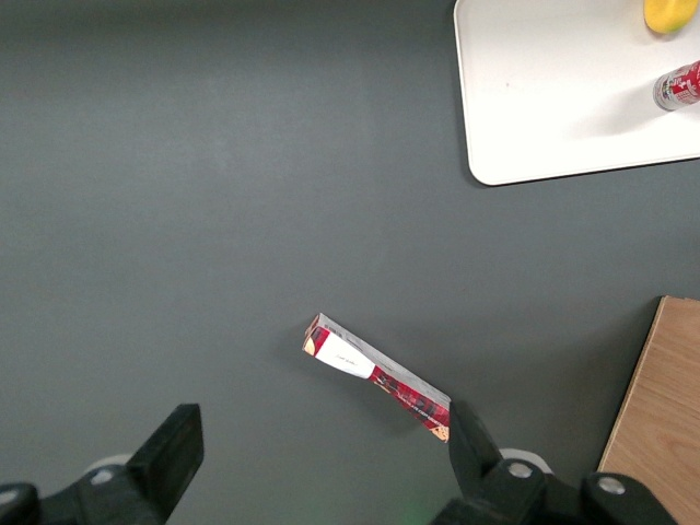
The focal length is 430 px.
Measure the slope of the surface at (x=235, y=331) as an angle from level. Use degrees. 0
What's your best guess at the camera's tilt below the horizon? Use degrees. 83
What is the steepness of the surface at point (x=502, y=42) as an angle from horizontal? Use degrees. 1
